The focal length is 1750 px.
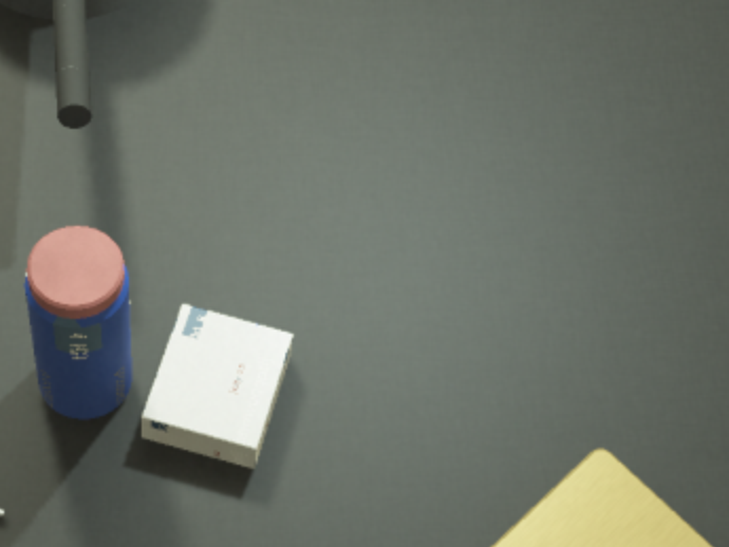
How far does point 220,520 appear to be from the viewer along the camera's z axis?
111.9cm

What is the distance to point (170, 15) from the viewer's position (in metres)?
1.314

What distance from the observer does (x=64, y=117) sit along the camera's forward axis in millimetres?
1122

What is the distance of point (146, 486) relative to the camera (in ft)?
3.692

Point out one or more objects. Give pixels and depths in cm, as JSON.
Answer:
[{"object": "jar", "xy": [79, 322], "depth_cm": 102.9}, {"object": "box", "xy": [216, 385], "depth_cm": 113.0}]

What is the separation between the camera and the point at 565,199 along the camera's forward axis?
4.153ft

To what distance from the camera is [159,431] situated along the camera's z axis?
1.126 metres

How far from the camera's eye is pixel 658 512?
1138 millimetres

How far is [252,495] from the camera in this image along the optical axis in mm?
1130

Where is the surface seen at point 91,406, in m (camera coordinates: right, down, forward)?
(-0.174, 0.085, 1.124)
